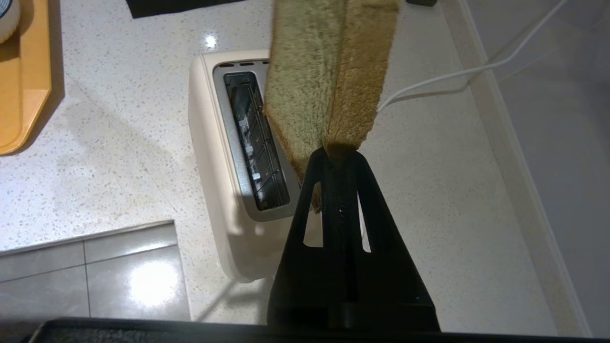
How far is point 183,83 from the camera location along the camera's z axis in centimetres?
44.0

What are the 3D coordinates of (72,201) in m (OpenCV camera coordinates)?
(-0.275, 0.034, 0.356)

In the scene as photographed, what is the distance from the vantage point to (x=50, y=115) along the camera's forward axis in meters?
0.372

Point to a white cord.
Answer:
(453, 75)

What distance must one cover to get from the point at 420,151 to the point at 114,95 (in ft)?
1.583

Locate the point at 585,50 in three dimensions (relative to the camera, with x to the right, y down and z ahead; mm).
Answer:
(467, -206, 521)

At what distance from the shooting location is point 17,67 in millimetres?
370

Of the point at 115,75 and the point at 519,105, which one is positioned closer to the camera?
the point at 115,75

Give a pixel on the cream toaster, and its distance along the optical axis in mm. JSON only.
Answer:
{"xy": [224, 190], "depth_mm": 260}

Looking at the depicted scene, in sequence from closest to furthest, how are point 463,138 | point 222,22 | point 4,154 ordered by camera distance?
1. point 4,154
2. point 222,22
3. point 463,138

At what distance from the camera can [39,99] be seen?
0.350 meters

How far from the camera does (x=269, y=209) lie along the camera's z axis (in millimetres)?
260

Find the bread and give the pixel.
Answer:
[329,71]

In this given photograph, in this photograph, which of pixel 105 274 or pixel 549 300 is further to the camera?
pixel 549 300

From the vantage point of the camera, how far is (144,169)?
1.280ft

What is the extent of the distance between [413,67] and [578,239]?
1.436 ft

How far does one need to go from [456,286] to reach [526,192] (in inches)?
9.72

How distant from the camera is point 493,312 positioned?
0.516 meters

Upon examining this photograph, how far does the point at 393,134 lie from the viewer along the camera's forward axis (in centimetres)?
54.3

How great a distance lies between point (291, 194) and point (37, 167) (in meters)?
0.312
